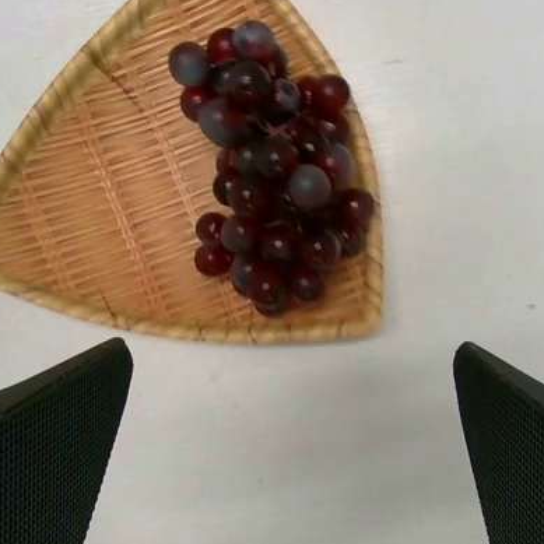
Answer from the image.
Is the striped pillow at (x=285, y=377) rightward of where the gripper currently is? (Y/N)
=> Striped pillow not visible.
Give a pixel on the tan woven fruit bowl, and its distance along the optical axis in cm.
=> (x=76, y=216), 30.9 centimeters
